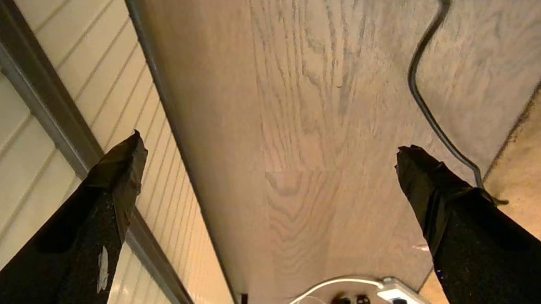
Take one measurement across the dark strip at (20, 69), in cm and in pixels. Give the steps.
Physical span ≈ 1.9 cm
Opposite edges: (8, 78), (44, 53)
Apparent span = √((44 − 8)² + (78 − 53)²) = 44 px
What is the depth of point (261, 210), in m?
0.657
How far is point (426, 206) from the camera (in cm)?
10.5
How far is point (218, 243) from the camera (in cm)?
75.4
